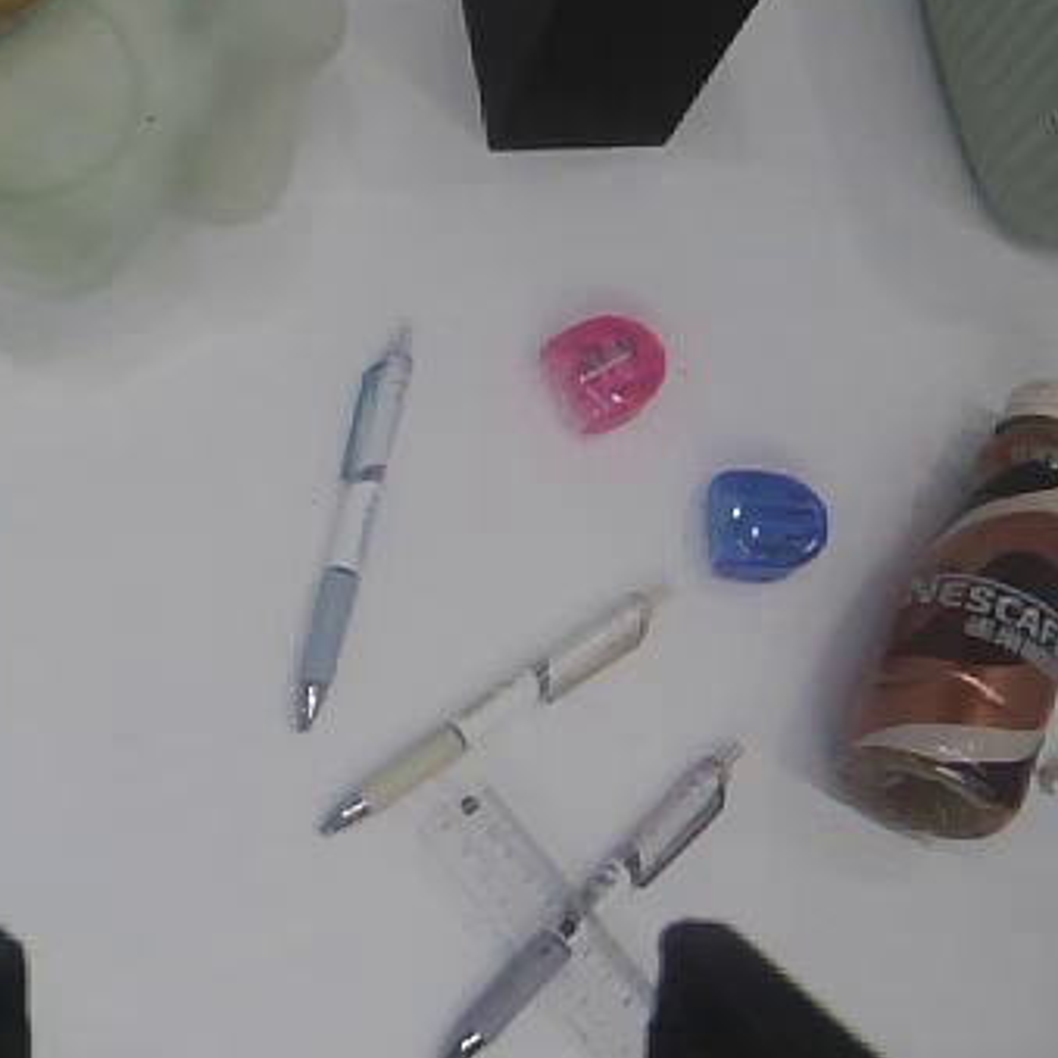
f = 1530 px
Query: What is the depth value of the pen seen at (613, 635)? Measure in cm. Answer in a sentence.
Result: The camera sees the pen seen at (613, 635) at a depth of 51.5 centimeters.
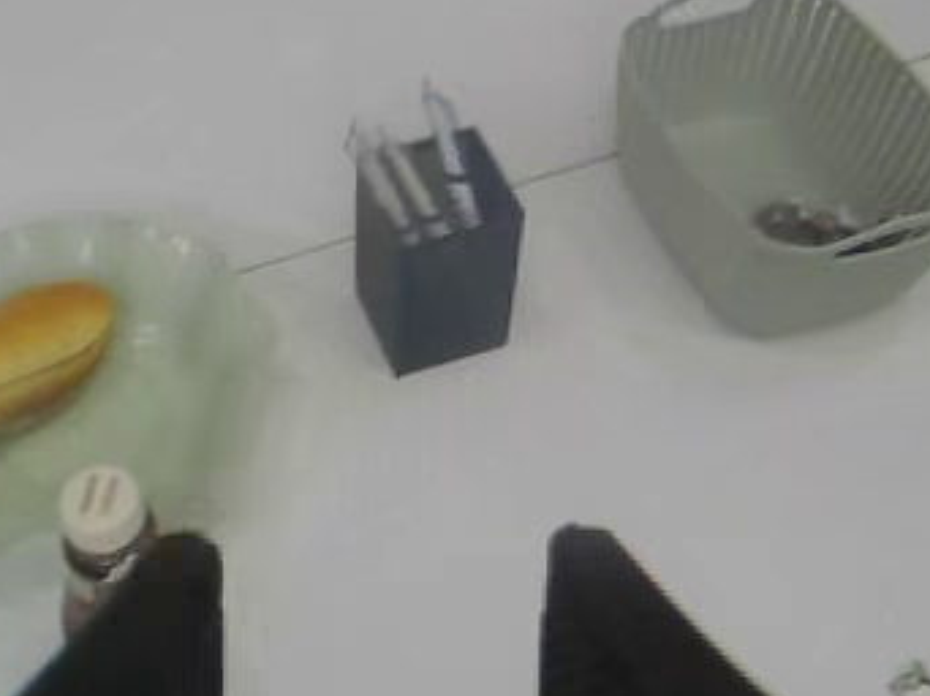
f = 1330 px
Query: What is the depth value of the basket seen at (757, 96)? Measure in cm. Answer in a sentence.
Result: The camera sees the basket seen at (757, 96) at a depth of 88.2 centimeters.
